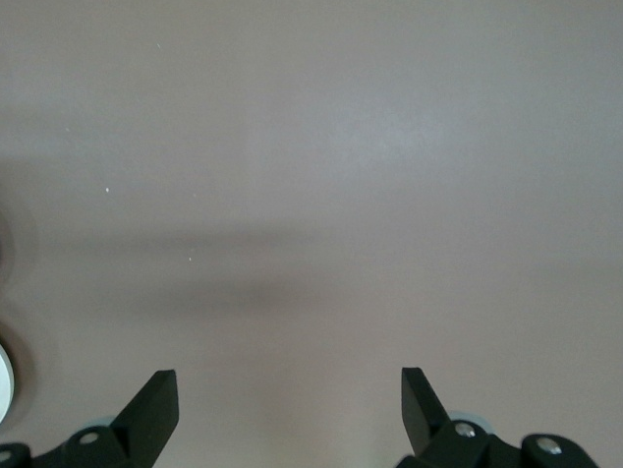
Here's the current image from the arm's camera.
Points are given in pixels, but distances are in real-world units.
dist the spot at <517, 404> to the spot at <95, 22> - 861 millimeters.
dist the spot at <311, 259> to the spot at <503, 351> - 339 millimeters.
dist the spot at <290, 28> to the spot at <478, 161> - 327 millimeters.
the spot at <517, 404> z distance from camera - 607 millimeters.
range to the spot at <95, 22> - 534 millimeters.
